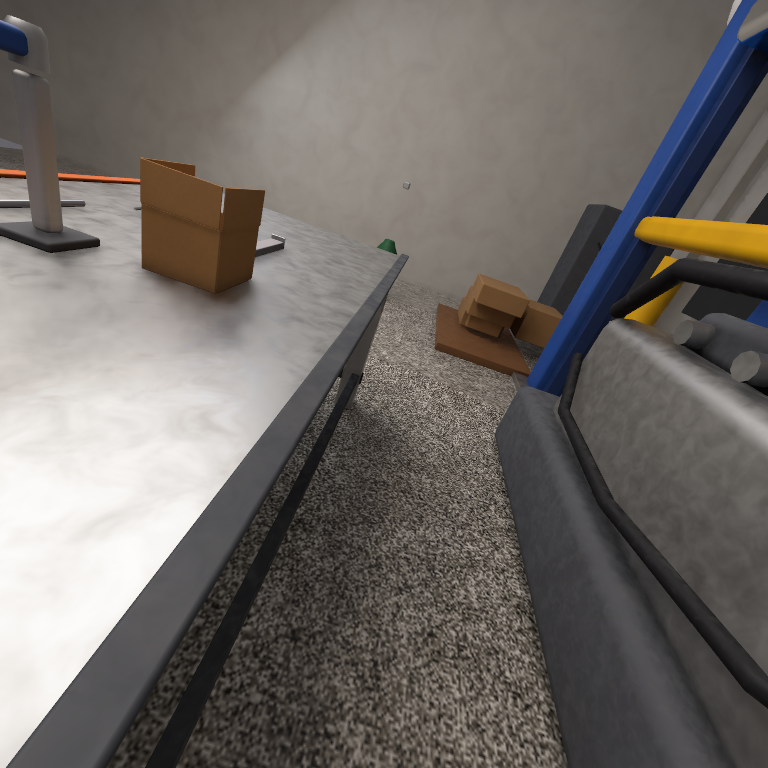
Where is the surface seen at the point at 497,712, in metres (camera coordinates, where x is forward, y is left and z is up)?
(1.023, -0.313, -0.906)

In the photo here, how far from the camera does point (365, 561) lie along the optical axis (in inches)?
51.00

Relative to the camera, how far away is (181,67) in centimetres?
458.0

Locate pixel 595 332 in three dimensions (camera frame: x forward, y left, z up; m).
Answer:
(2.673, -1.525, 0.371)

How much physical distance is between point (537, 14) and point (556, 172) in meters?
1.54

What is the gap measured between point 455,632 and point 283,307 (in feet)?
3.68

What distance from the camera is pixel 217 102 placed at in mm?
4690

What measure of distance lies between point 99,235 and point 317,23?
5.09 meters

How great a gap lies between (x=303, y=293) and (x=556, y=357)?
248.9 centimetres

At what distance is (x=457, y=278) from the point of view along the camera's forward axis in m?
5.22

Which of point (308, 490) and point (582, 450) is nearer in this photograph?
point (582, 450)

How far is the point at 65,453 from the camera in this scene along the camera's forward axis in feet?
1.07

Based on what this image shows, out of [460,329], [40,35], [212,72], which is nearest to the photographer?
[40,35]

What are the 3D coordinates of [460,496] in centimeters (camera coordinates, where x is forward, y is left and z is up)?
(173.8, -35.9, -52.7)

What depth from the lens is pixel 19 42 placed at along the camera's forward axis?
21.21 inches

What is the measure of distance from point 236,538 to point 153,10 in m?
6.62

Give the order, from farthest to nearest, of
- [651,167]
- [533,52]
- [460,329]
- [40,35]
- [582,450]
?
[533,52]
[460,329]
[651,167]
[582,450]
[40,35]

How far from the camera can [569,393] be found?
5.211ft

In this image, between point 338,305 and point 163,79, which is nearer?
point 338,305

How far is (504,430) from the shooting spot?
2118 millimetres

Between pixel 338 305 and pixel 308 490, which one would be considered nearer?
pixel 338 305

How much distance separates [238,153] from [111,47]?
185.3 centimetres

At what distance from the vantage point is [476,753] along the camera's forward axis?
0.93 m
